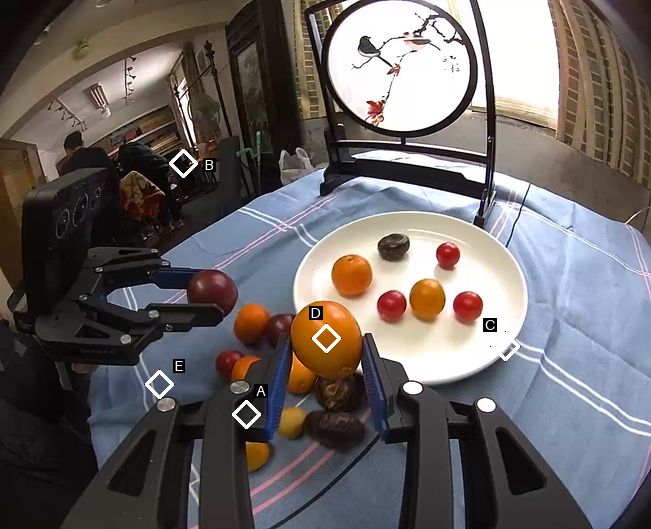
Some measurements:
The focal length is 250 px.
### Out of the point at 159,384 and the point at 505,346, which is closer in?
point at 505,346

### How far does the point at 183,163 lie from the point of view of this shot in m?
3.293

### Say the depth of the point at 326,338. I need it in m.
0.108

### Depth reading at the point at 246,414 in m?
0.070

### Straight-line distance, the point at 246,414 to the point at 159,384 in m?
0.242

